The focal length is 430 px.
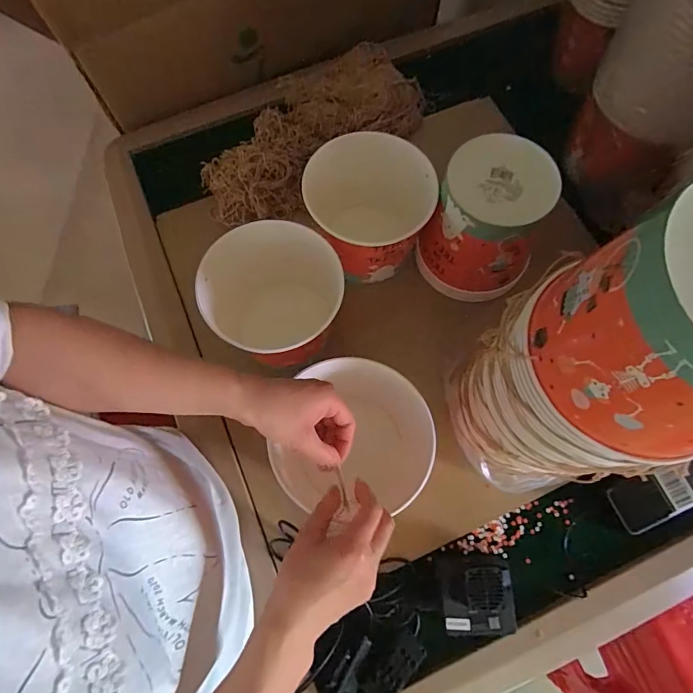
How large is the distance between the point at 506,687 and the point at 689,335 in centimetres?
46.7

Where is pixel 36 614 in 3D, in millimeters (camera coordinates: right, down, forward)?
(-150, 129, 206)

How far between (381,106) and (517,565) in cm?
67.6

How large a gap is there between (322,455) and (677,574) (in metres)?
0.461

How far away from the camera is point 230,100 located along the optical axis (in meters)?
0.736

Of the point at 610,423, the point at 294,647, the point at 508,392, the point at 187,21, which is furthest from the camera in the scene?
the point at 187,21

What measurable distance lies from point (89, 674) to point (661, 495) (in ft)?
1.866

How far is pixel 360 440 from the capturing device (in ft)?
1.701

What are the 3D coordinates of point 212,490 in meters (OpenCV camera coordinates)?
(-0.152, 0.163, 0.483)

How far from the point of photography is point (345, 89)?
2.288ft

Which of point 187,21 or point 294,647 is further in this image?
point 187,21

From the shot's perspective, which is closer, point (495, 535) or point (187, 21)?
point (495, 535)

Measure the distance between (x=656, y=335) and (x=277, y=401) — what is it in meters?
0.258

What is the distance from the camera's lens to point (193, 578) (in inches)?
13.20

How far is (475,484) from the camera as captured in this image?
0.522m

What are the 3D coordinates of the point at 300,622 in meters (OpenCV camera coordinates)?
(-0.034, 0.205, 0.316)

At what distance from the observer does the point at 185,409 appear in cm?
36.7

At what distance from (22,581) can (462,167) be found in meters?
0.522

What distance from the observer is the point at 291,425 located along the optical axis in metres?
0.357

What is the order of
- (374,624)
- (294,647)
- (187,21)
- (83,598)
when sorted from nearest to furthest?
(83,598) < (294,647) < (374,624) < (187,21)

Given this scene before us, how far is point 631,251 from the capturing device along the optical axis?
0.769 feet

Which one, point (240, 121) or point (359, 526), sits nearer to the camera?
point (359, 526)

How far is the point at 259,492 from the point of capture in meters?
0.533
